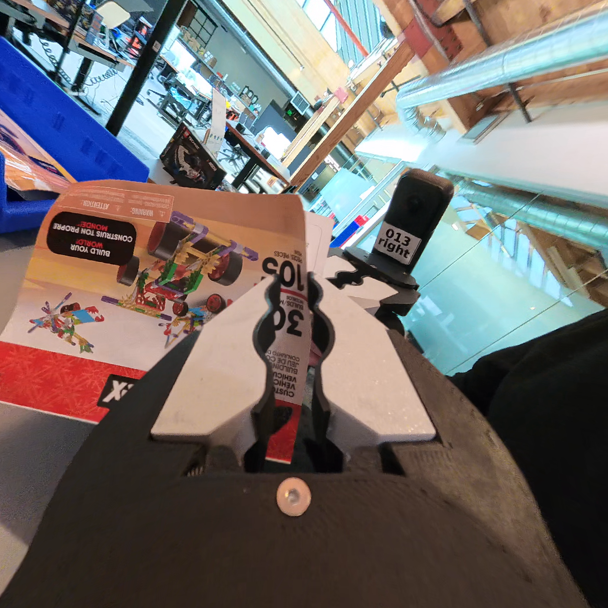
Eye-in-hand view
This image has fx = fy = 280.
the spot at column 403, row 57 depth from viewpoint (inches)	127
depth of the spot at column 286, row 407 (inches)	6
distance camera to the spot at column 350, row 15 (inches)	176
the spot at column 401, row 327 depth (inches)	9
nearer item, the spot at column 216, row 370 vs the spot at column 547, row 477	spot at column 216, row 370
